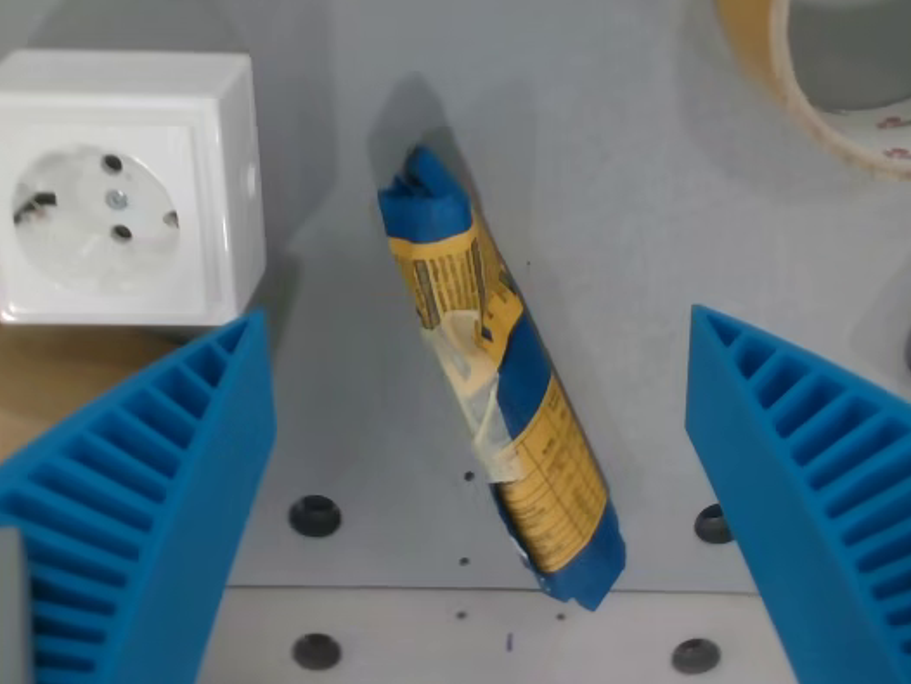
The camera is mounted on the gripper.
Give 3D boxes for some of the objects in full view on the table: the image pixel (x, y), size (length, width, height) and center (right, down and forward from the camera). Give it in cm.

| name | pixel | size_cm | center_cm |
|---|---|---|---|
| blue yellow snack wrapper | [549, 489] | [14.7, 2.9, 3.7] | [1.6, 1.3, 31.4] |

